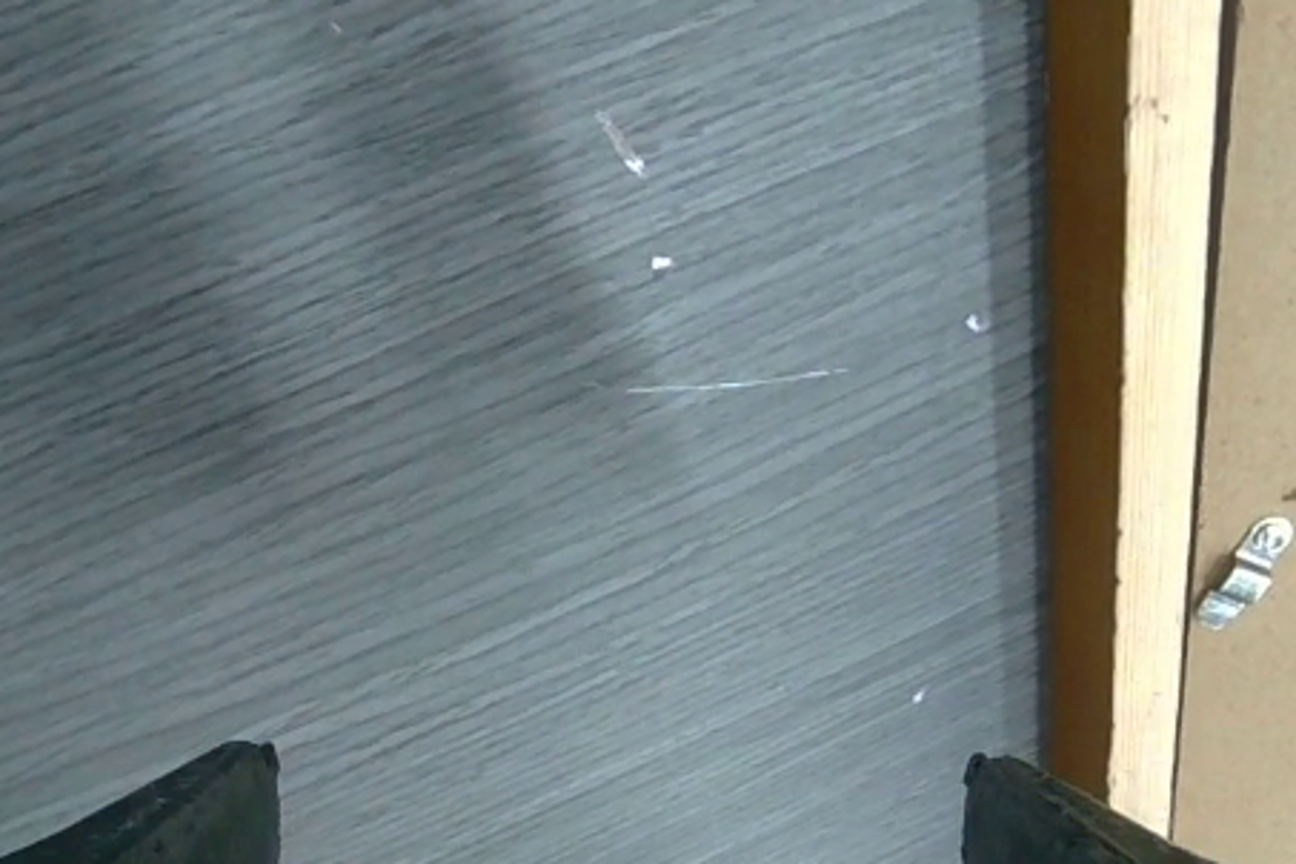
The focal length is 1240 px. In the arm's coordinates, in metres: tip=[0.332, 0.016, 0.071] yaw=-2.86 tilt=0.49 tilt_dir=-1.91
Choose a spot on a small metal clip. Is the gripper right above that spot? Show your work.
Small metal clip: at (1265, 542)
Where the gripper would land: (515, 573)
Gap right in the picture ≈ 0.142 m
Gap up in the picture ≈ -0.010 m, after correcting for the viewing angle (in raw pixels, the point is above the landing spot)
Picture right, in the arm's axes = (cos(yaw), sin(yaw)) = (cos(-2.86), sin(-2.86)) = (-0.961, -0.278)
Picture up, in the arm's axes = (-sin(yaw), cos(yaw)) = (0.278, -0.961)
Move = gap right * picture right + gap up * picture up = 0.142 * (-0.961, -0.278) + (-0.010) * (0.278, -0.961) = (-0.139, -0.030) m
Goal = tip + move = (0.332, 0.016) + (-0.139, -0.030) = (0.193, -0.014) m
Distance to move = sqrt((-0.139)^2 + (-0.030)^2) = 0.142 m
Lined up (within 0.02 m)? 0.142 >= 0.02, so no
